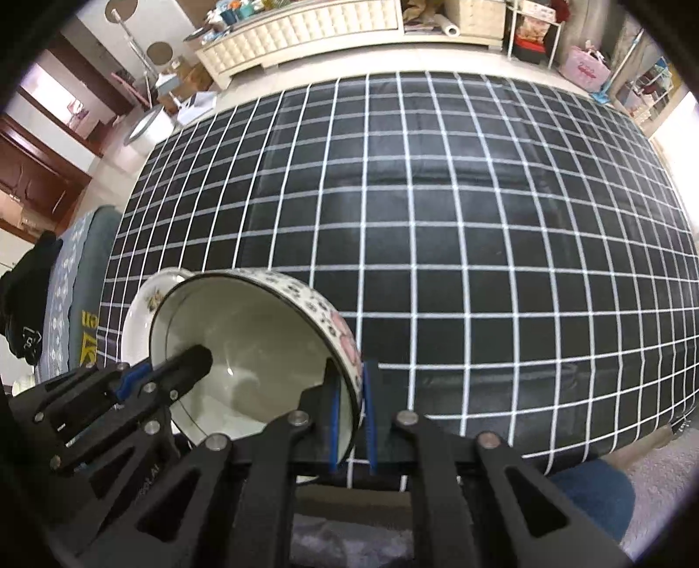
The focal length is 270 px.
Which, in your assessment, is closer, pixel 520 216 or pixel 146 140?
pixel 520 216

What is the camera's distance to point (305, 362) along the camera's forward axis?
0.475 feet

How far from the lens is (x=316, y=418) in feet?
0.271

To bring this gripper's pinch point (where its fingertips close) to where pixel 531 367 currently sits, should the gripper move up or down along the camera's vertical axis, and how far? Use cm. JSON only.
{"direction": "down", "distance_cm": 3.2}

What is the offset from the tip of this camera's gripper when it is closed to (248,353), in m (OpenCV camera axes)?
(-0.062, -0.003, 0.020)

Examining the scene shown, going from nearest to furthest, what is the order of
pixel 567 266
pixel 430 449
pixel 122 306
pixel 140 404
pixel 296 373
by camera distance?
pixel 430 449, pixel 140 404, pixel 296 373, pixel 567 266, pixel 122 306

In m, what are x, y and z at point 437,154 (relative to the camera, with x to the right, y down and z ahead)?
(0.106, -0.174, 0.281)

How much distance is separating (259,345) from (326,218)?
183 mm

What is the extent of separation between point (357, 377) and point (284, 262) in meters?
0.210

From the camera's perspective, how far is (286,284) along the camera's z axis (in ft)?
0.325

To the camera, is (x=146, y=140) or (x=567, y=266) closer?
(x=567, y=266)

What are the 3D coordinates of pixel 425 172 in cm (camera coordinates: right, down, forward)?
(8.8, -14.5, 27.8)

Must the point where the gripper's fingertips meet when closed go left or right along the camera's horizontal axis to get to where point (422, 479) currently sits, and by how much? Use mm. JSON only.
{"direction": "right", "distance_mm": 17}

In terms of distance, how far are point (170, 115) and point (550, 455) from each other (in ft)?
7.176

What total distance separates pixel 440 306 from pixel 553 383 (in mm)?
148

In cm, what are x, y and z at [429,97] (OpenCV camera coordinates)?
(12.0, -30.0, 30.7)

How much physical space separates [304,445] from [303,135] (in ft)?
1.258

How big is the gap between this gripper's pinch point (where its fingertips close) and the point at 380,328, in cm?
12.3

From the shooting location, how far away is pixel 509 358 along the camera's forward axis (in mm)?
217

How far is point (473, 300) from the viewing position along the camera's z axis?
237mm

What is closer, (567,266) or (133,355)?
(567,266)

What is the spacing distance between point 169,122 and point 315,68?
96.8cm

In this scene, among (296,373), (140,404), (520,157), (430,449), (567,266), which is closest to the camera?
(430,449)

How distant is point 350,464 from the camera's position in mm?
221

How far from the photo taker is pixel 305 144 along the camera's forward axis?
32.5 cm

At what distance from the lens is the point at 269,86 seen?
107.3 centimetres

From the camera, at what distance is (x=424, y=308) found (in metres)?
0.245
